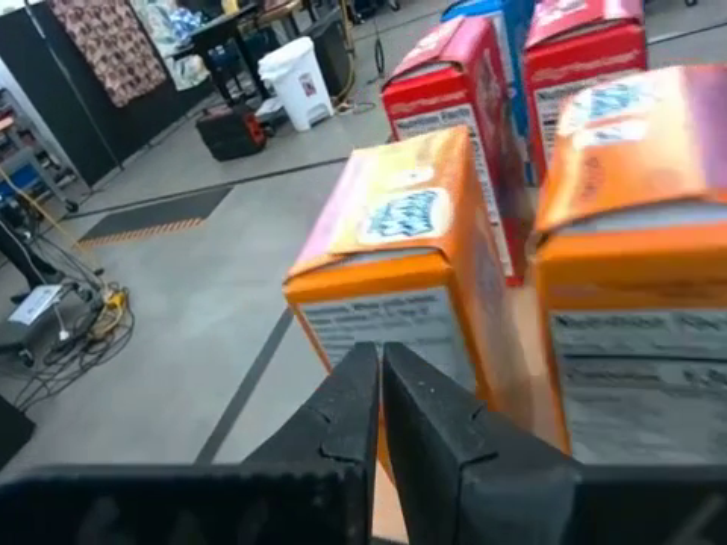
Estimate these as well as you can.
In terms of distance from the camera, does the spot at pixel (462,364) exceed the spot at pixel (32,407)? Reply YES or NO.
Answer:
NO.
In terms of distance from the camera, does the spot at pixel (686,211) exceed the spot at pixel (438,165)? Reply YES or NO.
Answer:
NO.
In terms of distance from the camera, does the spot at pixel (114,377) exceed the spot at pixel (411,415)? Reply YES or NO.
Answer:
YES.
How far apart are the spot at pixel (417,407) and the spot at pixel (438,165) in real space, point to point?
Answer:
Approx. 8.1 cm.
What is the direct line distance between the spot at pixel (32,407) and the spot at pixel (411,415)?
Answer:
Approx. 265.0 cm.
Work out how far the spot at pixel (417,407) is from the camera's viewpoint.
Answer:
Approx. 7.5 cm.
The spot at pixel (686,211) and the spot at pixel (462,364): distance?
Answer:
Approx. 5.6 cm.
